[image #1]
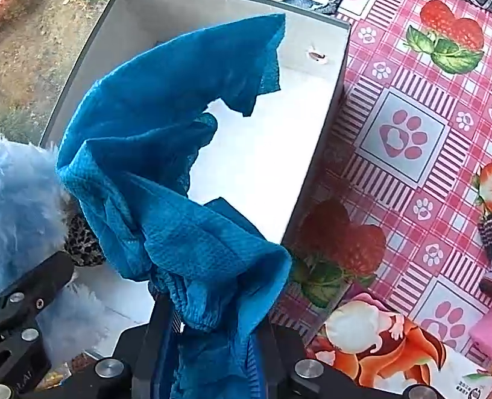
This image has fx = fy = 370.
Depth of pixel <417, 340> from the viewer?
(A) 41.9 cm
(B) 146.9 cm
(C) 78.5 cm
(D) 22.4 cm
(D)

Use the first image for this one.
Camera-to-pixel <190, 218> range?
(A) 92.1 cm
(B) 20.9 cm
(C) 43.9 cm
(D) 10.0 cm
(D)

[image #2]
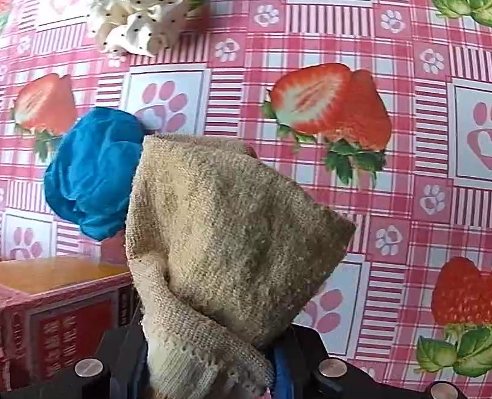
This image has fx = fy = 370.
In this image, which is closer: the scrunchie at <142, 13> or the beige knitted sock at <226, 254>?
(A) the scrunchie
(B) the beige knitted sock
(B)

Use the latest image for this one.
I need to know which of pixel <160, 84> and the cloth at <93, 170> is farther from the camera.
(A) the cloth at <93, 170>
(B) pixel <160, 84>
(B)

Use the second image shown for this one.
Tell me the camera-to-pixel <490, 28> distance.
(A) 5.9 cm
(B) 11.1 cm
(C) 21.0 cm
(C)

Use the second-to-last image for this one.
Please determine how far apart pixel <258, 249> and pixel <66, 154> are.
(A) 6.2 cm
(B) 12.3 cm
(A)

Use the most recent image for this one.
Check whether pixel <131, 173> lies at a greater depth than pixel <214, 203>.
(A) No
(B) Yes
(B)

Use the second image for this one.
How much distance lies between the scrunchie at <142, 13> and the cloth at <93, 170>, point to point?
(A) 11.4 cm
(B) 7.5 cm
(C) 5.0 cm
(A)

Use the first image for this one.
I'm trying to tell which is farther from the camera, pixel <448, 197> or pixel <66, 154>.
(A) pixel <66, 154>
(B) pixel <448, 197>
(B)

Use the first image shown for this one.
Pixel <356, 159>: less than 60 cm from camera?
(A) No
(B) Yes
(B)

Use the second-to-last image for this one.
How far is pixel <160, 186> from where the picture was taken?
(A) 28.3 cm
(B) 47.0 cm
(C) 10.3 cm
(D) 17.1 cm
(C)

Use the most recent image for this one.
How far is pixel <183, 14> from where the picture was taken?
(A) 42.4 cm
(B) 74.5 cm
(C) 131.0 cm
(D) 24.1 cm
(D)

